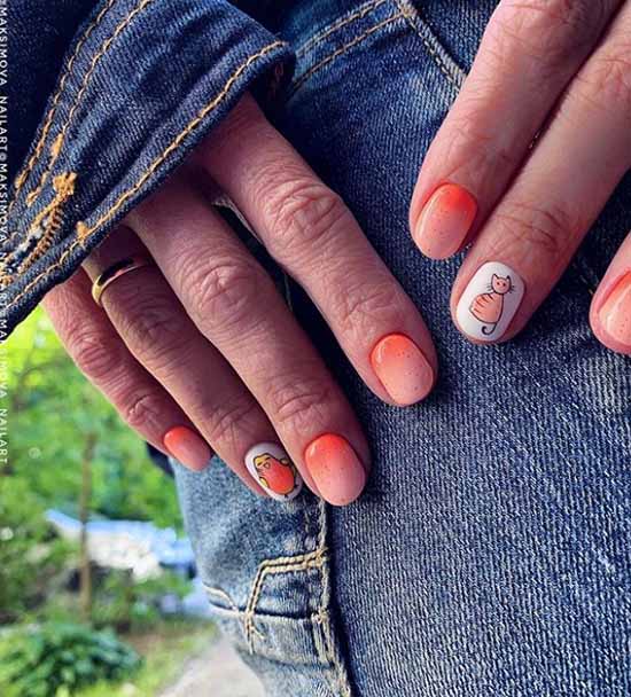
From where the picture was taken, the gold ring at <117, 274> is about 286 mm away.
